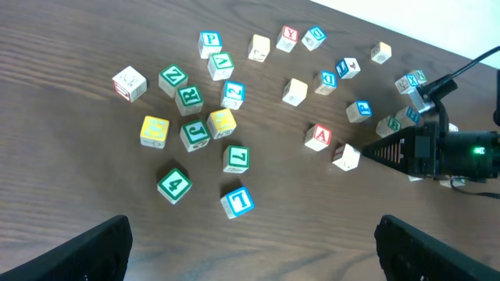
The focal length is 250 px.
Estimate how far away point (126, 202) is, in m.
0.310
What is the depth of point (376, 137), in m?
0.490
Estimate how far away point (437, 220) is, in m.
0.467
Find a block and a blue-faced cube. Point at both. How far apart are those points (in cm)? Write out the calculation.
Block: pixel (129, 81), depth ~ 33.3 cm
Blue-faced cube: pixel (233, 90), depth ~ 38.2 cm
Difference in the image plane ~ 13.4 cm
Depth difference = 38.2 - 33.3 = 4.9 cm
Total distance = sqrt(difference in the image plane**2 + depth difference**2) = sqrt(13.4**2 + 4.9**2) = 14.3 cm
